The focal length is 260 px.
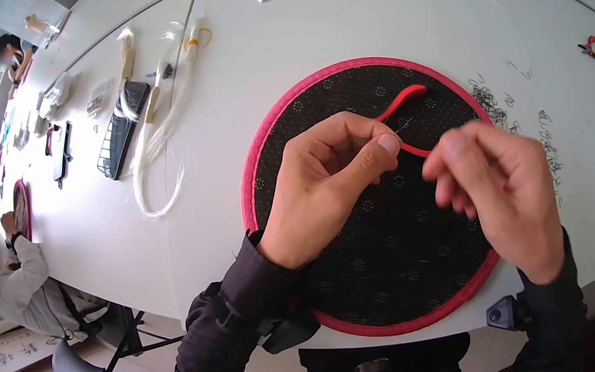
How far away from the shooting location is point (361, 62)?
0.847 feet

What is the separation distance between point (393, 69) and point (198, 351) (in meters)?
0.367

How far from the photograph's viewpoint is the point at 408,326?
0.721ft

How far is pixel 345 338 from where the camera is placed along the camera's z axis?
24.4 centimetres

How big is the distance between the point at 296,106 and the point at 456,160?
184 mm

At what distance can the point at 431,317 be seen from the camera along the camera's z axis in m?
0.215

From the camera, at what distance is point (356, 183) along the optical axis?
16.0 cm

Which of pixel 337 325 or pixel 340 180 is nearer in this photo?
pixel 340 180

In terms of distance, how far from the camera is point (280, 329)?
0.675 feet

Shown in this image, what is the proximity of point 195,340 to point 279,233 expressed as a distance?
16.1cm

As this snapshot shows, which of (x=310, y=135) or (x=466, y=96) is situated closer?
(x=310, y=135)

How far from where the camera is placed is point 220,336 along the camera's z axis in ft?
0.670

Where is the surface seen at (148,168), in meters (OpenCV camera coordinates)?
(-0.217, -0.027, 0.325)

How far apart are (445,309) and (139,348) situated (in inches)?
44.31

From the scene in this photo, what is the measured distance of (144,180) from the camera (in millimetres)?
326

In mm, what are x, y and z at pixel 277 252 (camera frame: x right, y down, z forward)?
(-15, 47, 176)

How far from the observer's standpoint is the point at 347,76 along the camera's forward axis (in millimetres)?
258

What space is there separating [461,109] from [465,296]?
0.204 m

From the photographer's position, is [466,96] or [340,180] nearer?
[340,180]

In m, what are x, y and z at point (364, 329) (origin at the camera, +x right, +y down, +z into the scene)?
(0.067, 0.150, 0.228)

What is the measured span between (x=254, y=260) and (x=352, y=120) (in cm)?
12.6
